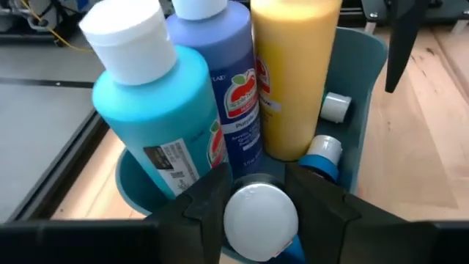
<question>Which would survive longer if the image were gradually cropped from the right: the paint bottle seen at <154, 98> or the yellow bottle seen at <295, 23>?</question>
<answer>The paint bottle.</answer>
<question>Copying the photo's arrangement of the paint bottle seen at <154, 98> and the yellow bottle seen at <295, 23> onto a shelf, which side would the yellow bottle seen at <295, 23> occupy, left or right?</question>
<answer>Right.</answer>
